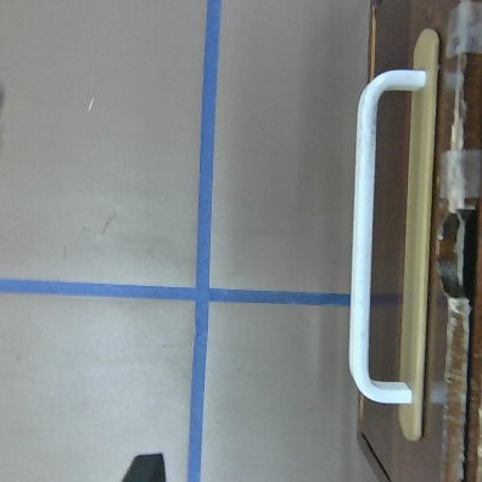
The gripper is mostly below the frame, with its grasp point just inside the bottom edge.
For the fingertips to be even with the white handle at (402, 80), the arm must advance 12.8 cm.
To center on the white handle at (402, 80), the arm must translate right.
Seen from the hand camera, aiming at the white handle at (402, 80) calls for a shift up.
